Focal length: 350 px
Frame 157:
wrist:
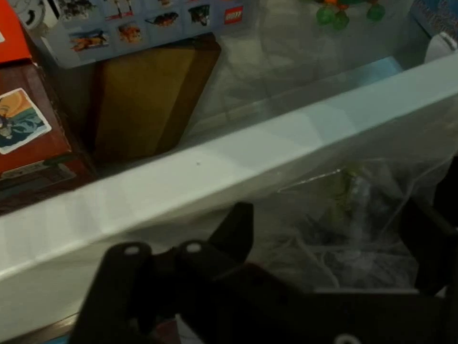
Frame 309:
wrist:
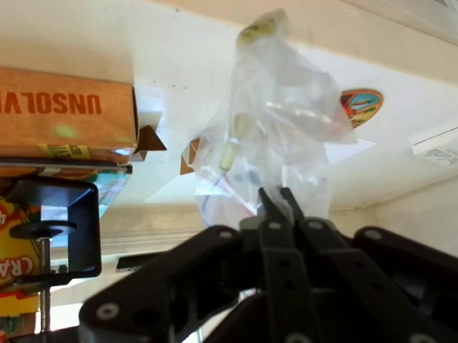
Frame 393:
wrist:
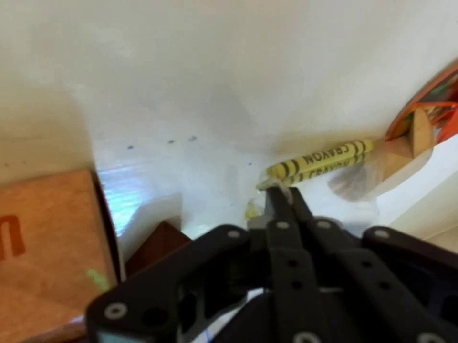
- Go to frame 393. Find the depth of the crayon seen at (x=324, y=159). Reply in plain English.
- It's about 7.3 inches away.
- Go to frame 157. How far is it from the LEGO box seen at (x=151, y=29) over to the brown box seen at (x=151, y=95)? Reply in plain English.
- I'd say 5.1 inches.
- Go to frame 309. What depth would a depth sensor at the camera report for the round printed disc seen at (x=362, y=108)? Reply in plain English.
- It's about 14.1 inches away.
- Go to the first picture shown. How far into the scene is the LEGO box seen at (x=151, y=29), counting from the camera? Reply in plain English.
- Its depth is about 13.1 inches.
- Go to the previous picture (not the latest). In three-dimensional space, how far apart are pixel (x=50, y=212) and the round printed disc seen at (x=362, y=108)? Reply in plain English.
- Roughly 12.1 inches in a straight line.
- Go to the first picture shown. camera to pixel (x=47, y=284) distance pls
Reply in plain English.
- I'd say 5.3 inches.
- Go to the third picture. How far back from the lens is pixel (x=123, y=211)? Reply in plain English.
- Looks like 6.4 inches.
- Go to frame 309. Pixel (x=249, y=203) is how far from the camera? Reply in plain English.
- 6.6 inches.
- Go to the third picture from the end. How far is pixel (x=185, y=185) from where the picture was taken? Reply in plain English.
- Close to 5.0 inches.
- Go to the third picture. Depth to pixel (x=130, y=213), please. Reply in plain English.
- I'd estimate 6.5 inches.
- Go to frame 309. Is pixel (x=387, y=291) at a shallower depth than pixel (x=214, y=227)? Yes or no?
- yes
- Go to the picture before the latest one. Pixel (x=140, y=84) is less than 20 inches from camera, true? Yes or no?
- yes
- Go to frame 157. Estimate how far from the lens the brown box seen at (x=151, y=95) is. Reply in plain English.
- It's 17.9 inches away.
